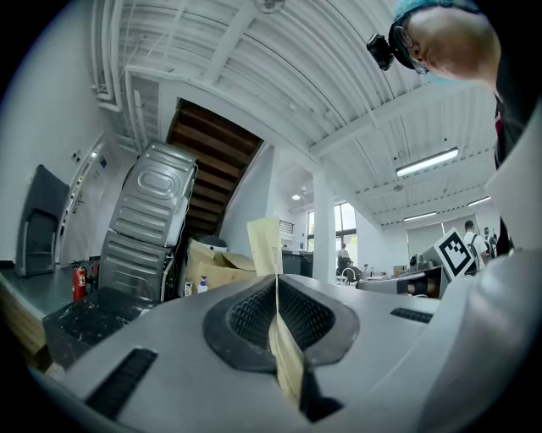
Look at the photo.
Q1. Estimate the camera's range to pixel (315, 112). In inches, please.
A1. 51.8 in, roughly.

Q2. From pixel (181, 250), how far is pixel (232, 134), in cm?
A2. That's roughly 171.8 cm.

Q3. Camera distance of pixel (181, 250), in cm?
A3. Roughly 148.5 cm.

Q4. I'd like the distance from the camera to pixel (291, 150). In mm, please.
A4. Pixel (291, 150) sits about 1655 mm away.

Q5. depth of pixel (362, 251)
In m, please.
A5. Somewhere near 4.895 m.

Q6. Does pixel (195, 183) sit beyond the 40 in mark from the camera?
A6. Yes.

